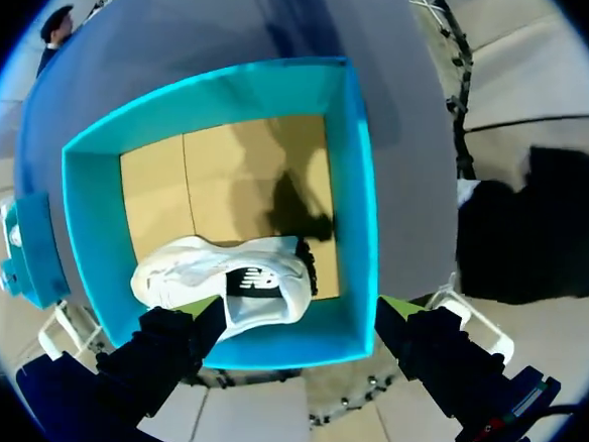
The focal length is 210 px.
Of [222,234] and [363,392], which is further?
[363,392]

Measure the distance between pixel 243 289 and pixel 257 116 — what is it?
237 millimetres

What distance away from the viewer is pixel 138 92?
0.847ft

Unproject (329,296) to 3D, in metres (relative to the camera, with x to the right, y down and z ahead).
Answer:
(0.055, 0.121, 0.325)

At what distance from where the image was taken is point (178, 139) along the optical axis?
0.278m

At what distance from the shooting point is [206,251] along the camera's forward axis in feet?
0.849

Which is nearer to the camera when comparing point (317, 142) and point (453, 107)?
point (317, 142)

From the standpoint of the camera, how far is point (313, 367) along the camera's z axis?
4.256ft

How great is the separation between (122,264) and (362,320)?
1.230ft

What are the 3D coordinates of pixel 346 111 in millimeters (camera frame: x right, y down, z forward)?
(47, -100, 173)

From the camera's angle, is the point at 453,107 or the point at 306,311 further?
the point at 453,107

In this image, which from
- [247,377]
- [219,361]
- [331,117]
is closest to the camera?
[219,361]

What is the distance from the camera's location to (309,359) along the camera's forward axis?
20.0 centimetres

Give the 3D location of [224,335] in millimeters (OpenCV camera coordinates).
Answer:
(-82, 132, 212)

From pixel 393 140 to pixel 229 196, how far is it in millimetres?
261

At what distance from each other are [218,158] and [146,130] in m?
0.118

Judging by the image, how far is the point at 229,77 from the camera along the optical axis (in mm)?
147

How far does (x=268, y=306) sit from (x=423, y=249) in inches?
10.65

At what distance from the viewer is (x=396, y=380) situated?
128.2 centimetres

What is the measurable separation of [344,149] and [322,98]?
2.89 inches

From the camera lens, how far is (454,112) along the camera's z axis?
963mm

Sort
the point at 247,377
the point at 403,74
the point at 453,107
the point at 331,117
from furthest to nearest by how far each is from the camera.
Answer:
1. the point at 247,377
2. the point at 453,107
3. the point at 403,74
4. the point at 331,117

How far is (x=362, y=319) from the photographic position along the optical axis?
0.661 feet
